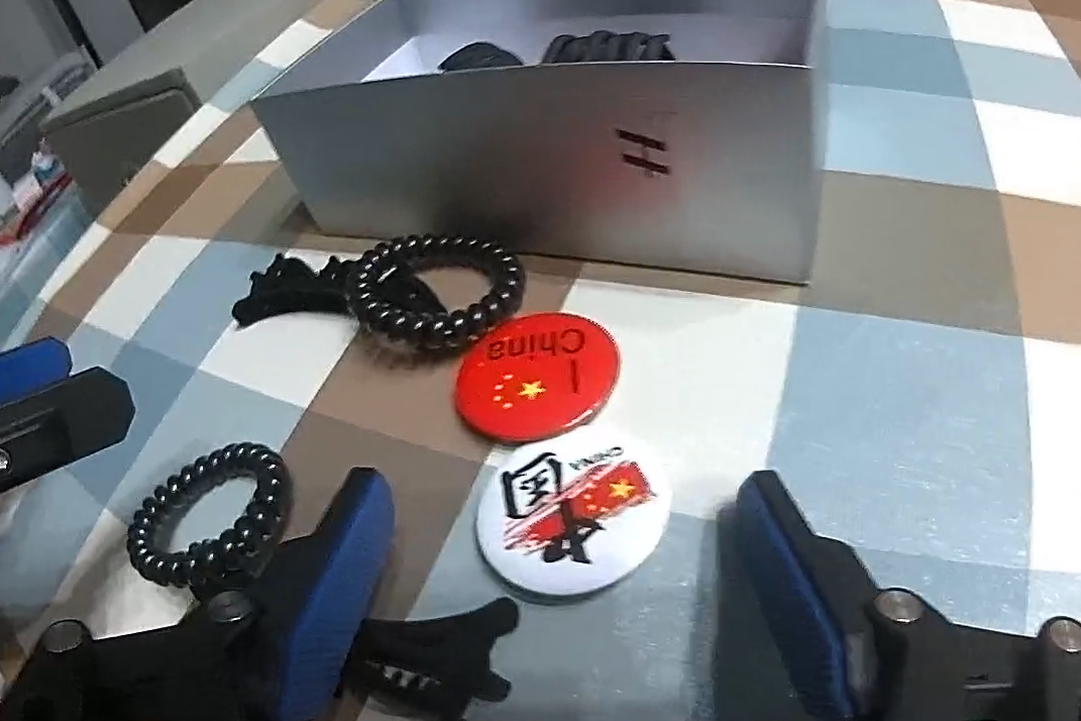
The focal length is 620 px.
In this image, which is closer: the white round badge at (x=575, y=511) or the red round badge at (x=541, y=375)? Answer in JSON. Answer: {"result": "white round badge"}
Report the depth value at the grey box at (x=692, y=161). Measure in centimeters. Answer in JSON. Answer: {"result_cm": 14.4}
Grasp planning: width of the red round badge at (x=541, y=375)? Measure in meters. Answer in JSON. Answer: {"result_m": 0.042}
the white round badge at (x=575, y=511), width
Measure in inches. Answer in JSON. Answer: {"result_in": 1.7}
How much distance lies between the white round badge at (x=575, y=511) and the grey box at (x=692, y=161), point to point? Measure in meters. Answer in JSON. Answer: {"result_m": 0.085}
